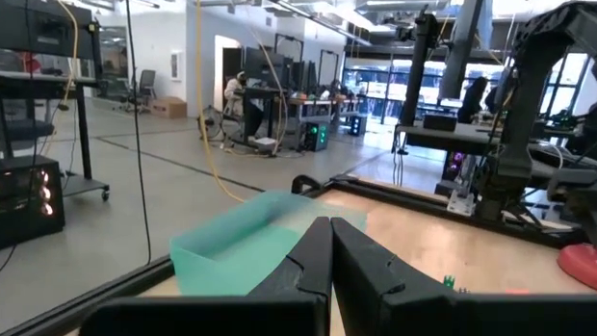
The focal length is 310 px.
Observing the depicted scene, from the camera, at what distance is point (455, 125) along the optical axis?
49.95 inches

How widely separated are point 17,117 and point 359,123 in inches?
165.89

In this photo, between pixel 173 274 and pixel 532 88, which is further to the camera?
pixel 532 88

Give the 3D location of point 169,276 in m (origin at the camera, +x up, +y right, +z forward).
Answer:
(-0.139, -0.165, 0.396)

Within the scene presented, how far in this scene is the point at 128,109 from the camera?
609.2 cm

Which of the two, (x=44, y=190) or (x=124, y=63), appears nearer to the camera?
(x=44, y=190)

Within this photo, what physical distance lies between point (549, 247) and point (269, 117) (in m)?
4.313

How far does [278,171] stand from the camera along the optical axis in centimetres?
376.7

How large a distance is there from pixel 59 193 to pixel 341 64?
441.5cm

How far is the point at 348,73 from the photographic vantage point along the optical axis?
526.7 centimetres

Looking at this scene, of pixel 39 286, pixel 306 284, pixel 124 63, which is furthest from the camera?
pixel 124 63

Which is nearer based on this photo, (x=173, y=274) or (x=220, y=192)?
(x=173, y=274)

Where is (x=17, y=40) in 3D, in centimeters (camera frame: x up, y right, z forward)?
(76.8, -169.6, 188.9)

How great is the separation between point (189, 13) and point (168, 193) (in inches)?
171.84

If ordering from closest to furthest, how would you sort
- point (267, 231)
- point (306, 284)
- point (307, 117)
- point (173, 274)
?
point (306, 284) → point (173, 274) → point (267, 231) → point (307, 117)

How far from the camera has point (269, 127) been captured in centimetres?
477.2

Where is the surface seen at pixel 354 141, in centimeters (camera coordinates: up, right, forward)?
(46.7, 97.9, 542.5)

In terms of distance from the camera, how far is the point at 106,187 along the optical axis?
2599 millimetres

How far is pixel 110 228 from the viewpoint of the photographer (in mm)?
2132

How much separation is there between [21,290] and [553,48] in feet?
7.178

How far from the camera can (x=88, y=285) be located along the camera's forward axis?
1565mm

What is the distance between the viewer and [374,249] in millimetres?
78

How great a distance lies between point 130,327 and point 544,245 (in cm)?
77.9
